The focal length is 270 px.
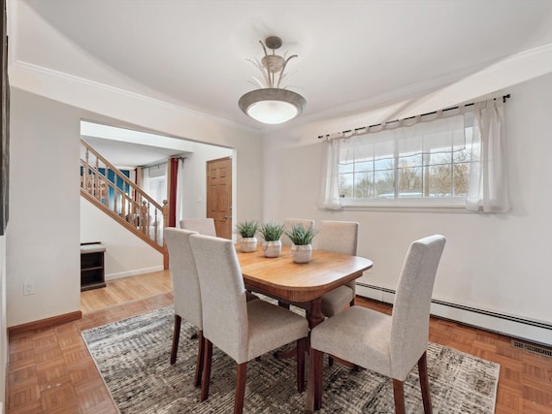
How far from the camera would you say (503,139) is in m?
2.25

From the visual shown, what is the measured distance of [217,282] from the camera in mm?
1428

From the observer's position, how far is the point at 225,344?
1.44 m

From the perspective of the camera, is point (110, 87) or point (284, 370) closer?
point (284, 370)

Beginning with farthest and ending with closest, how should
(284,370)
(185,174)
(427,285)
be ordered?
1. (185,174)
2. (284,370)
3. (427,285)

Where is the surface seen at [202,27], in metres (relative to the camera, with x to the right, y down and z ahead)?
(-0.52, -1.27, 1.90)

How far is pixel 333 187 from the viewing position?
3.37m

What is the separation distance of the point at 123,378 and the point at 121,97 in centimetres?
266

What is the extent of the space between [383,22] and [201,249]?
1934 mm

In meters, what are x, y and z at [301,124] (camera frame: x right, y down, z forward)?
(0.37, -1.20, 3.88)

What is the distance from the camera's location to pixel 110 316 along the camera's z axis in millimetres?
2768

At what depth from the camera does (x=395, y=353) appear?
119cm

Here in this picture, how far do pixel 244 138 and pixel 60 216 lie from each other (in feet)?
8.38

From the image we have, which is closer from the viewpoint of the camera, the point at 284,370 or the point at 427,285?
the point at 427,285

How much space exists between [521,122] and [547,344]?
181 centimetres

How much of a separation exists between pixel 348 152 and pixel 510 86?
62.0 inches

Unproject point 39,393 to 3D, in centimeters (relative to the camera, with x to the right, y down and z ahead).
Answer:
(-144, 113, 167)

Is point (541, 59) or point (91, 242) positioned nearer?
point (541, 59)

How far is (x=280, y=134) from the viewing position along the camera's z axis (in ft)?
13.7

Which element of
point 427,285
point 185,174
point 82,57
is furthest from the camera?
point 185,174

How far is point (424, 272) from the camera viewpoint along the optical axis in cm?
122

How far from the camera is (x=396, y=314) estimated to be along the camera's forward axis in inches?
47.4

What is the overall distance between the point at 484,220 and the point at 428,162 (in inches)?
29.1
